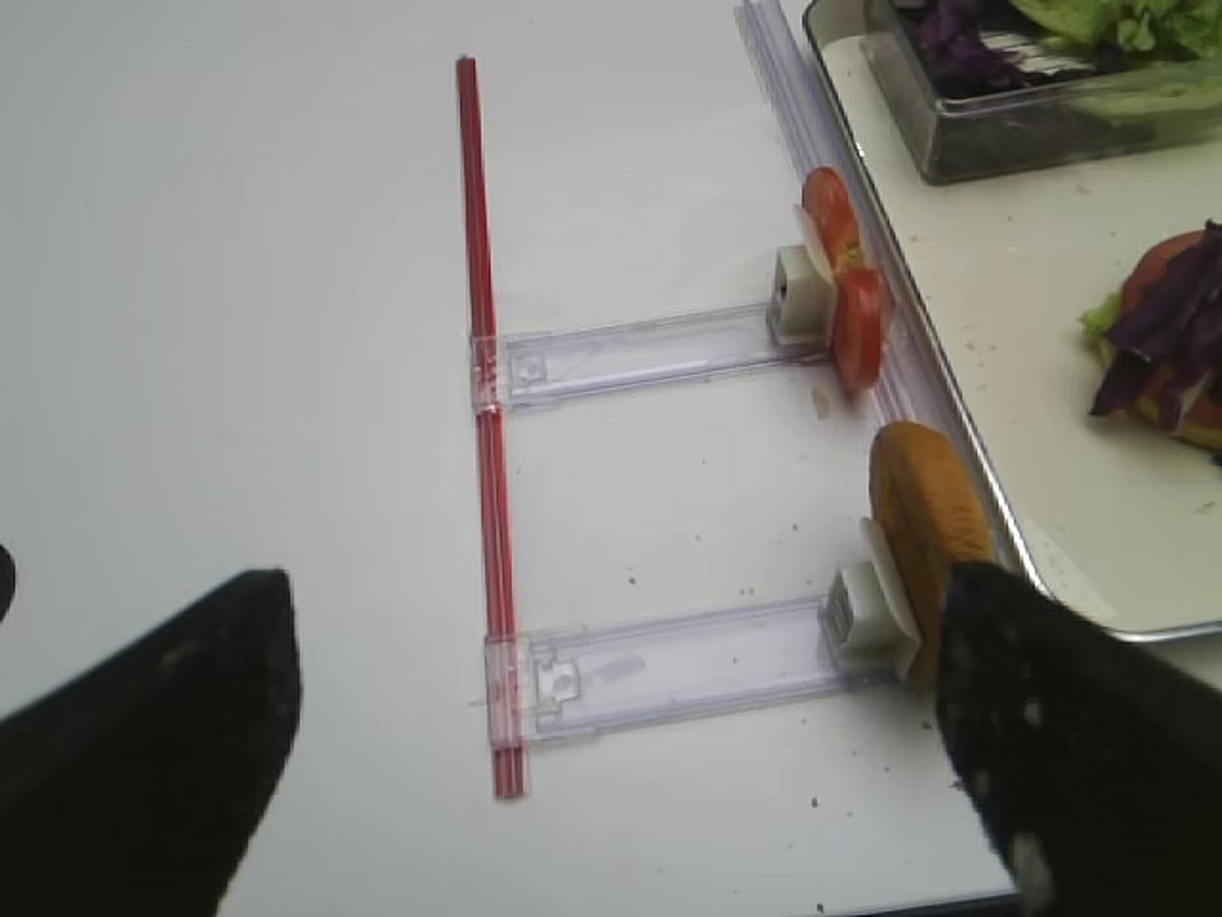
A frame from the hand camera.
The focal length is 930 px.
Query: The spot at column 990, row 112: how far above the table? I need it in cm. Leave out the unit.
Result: 4.2
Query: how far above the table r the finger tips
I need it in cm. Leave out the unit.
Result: 21.0
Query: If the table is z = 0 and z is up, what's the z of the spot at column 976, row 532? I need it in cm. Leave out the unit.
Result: 9.1
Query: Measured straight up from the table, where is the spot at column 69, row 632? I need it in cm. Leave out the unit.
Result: 0.0
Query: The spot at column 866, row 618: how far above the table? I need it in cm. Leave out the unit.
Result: 4.5
